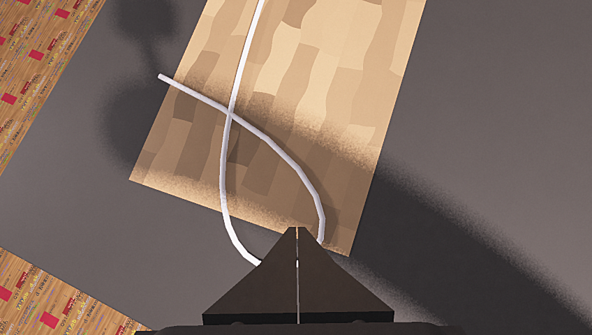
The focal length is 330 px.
Q1. Depth to the spot at (89, 333), please. Use cm. Roughly is fine. Use a full sentence.
A1. The camera is separated from the spot at (89, 333) by 115 cm.

Q2. what is distance of the spot at (422, 34) to the camera
Use cm. Roughly is fine. Use a full sentence.
A2. In camera coordinates, the spot at (422, 34) has a depth of 38 cm.

Q3. the depth at the spot at (106, 29) in cm? Roughly is fine. Use a full sentence.
A3. The spot at (106, 29) is at a depth of 43 cm.

Q4. Let me know whether the spot at (519, 20) is farther from the camera than 28 cm. Write 1 for yes and 0 for no.
A4. 1

Q5. Please tell me the depth of the spot at (240, 28) as seen from the camera. Use cm. Roughly is fine. Use a full sentence.
A5. Measured from the camera, the spot at (240, 28) is 41 cm away.

Q6. What distance is the spot at (261, 63) from the camera at in cm? Roughly is fine. Use a full sentence.
A6. The spot at (261, 63) sits 39 cm from the camera.

Q7. Please report the distance between the lens and the spot at (139, 42). Use cm. Roughly is fine. Use a full sentence.
A7. The spot at (139, 42) lies at roughly 42 cm from the camera.

